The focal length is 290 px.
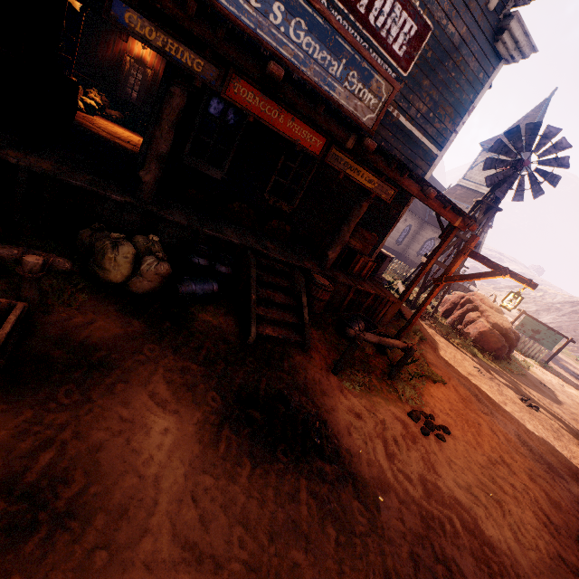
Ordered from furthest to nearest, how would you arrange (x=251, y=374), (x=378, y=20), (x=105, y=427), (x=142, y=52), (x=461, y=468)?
(x=142, y=52) > (x=378, y=20) > (x=461, y=468) > (x=251, y=374) > (x=105, y=427)

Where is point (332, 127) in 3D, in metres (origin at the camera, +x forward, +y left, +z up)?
(4.93, -0.73, 2.77)

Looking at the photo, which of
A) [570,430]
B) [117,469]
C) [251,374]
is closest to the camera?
[117,469]

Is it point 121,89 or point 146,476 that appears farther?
point 121,89

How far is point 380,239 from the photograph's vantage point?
9.41 m

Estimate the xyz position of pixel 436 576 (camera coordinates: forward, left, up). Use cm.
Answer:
(287, -146, -285)

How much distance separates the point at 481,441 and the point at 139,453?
626cm

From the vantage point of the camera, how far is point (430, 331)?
36.9ft

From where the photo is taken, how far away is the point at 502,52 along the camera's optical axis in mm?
7445

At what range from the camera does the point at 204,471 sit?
2.64 metres

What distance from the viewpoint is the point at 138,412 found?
110 inches

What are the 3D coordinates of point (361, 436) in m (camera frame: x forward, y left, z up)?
(4.08, -1.01, -2.07)

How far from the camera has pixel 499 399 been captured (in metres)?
8.57

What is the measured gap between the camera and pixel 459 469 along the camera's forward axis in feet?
15.1

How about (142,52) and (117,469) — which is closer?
(117,469)

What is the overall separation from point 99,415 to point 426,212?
34.0m

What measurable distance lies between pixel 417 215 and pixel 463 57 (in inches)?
914

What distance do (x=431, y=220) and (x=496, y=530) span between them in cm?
3060

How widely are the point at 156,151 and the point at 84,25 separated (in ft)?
33.7

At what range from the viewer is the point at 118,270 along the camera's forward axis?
4.14 m

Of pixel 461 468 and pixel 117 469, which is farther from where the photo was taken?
pixel 461 468

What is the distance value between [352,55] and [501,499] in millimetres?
7267

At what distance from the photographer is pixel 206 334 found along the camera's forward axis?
4367 millimetres
